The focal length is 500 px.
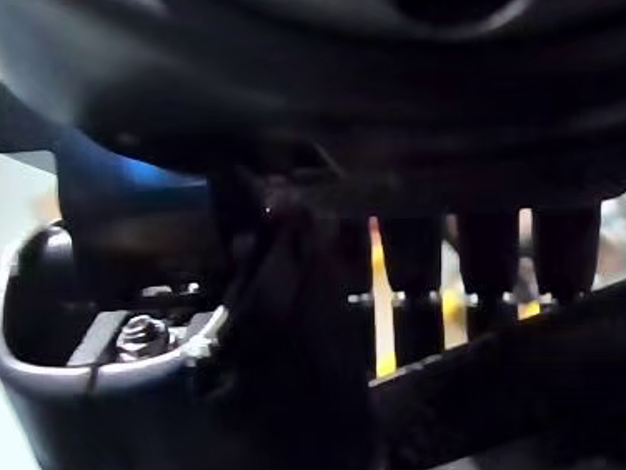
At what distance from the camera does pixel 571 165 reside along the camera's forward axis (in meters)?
0.061

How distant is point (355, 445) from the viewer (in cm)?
7.2

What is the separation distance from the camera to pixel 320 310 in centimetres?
7.3

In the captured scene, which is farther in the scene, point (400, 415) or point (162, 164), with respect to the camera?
point (400, 415)

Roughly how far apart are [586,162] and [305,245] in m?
0.038

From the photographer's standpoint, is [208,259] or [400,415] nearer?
[208,259]

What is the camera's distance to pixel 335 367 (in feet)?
0.239

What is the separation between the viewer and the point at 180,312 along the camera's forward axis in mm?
61

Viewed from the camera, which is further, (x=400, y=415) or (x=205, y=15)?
(x=400, y=415)

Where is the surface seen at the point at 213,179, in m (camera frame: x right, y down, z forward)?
(-0.011, -0.006, 0.061)

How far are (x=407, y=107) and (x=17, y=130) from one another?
0.183 ft

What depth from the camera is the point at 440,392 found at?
0.105m

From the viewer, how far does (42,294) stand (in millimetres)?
76

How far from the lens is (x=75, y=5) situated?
0.052m

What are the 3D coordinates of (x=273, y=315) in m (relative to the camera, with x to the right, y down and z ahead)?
(-0.005, 0.010, 0.062)

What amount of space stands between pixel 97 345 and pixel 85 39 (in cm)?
3.1

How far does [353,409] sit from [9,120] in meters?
0.064

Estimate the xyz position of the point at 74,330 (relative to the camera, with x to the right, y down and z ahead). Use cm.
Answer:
(-3.1, 1.3, 7.3)

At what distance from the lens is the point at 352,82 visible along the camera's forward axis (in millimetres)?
54

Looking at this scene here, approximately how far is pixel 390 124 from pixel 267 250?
0.068 ft
